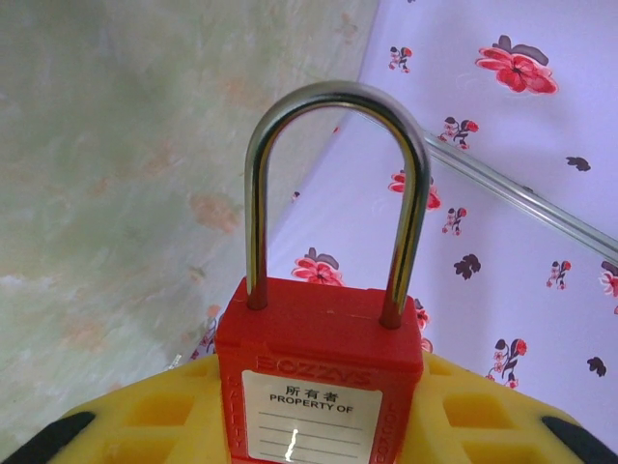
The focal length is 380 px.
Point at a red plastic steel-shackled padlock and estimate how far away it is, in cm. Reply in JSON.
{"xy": [319, 377], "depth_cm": 7.3}
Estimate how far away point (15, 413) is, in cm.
23.9
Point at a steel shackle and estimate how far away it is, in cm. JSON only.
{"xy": [354, 96], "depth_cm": 6.2}
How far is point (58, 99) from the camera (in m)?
0.14
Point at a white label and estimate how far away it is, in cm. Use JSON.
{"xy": [305, 422], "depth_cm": 7.9}
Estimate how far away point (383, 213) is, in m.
0.81
